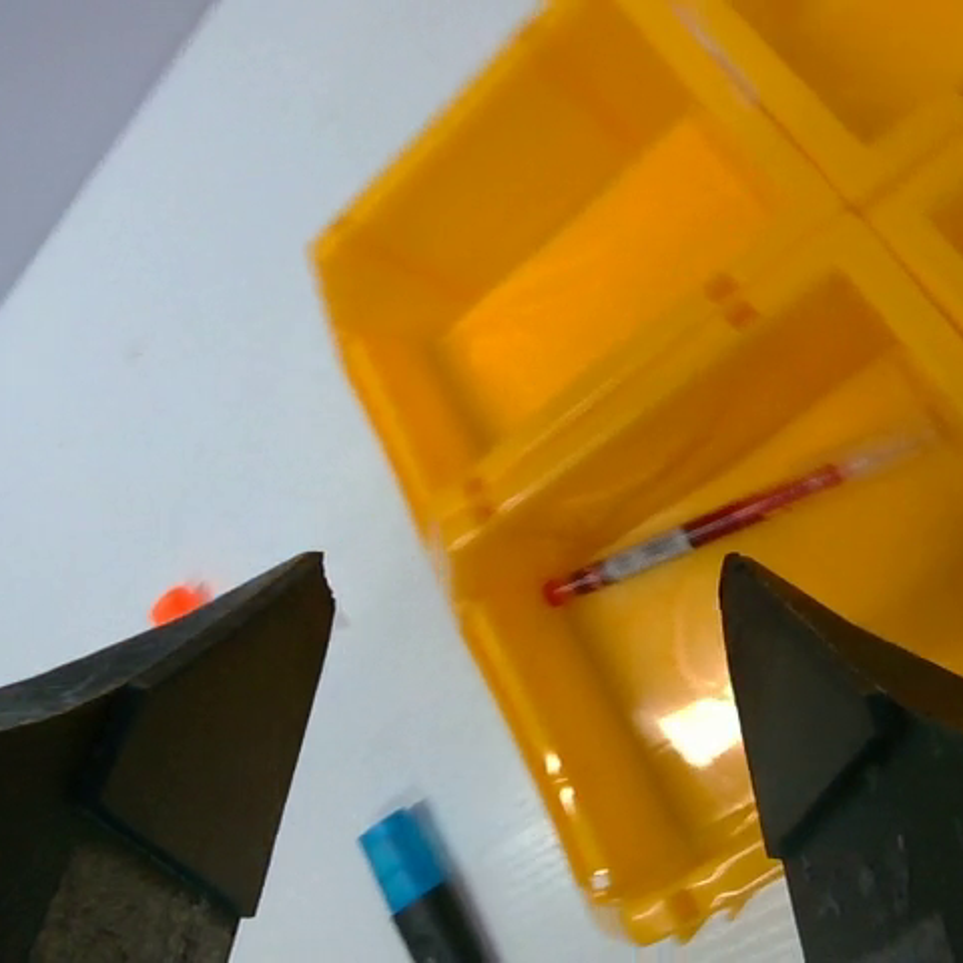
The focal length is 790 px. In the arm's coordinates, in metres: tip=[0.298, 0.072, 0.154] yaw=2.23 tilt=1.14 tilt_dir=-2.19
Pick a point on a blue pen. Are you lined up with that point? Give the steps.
Blue pen: pixel (436, 927)
Going straight down, the gripper lands at: (754, 595)
Offset right in the image: about -0.121 m
Offset up in the image: about -0.120 m
Image right, in the arm's axes = (cos(yaw), sin(yaw)) = (cos(2.23), sin(2.23)) = (-0.612, 0.790)
Image up, in the arm's axes = (-sin(yaw), cos(yaw)) = (-0.790, -0.612)
Move = offset right * image right + offset up * image up = -0.121 * (-0.612, 0.790) + (-0.120) * (-0.790, -0.612) = (0.169, -0.022) m
Goal = tip + move = (0.298, 0.072) + (0.169, -0.022) = (0.467, 0.050) m
Distance to move = sqrt(0.169^2 + (-0.022)^2) = 0.170 m
Lined up (within 0.02 m)? 0.170 >= 0.02, so no
